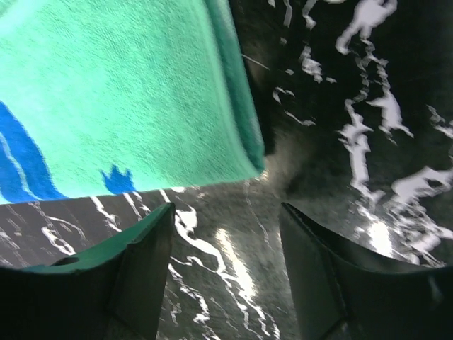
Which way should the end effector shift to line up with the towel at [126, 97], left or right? Left, no doubt.
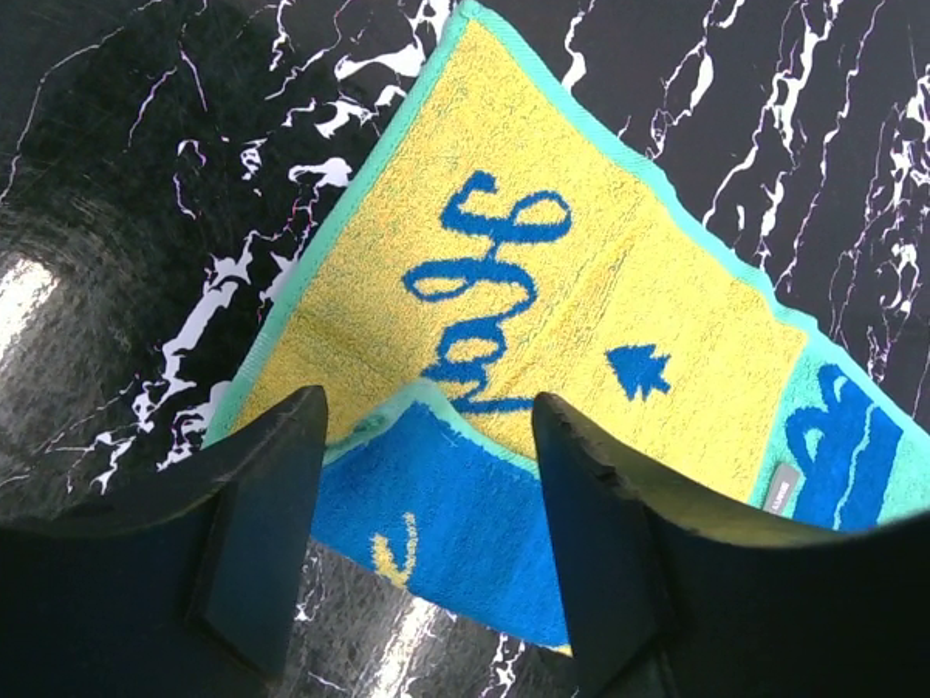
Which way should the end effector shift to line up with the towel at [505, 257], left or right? Right, no doubt.
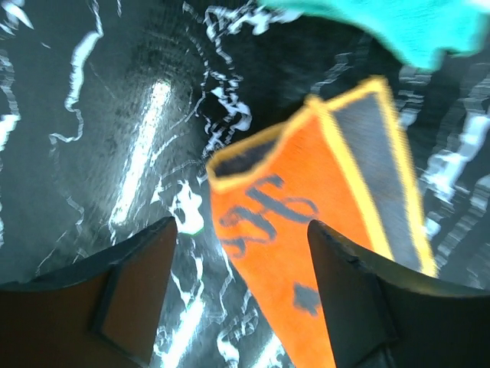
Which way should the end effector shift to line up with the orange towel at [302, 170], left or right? Right, no doubt.
